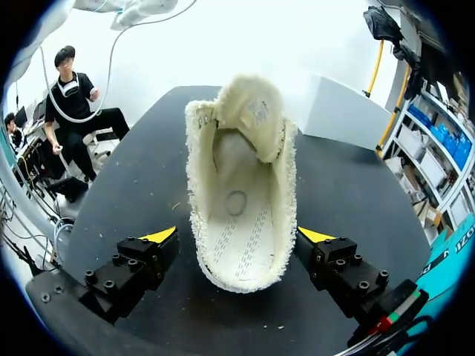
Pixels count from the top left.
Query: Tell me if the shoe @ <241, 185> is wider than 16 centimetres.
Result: Nope.
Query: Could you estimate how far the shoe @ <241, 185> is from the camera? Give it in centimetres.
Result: About 17.3 centimetres.
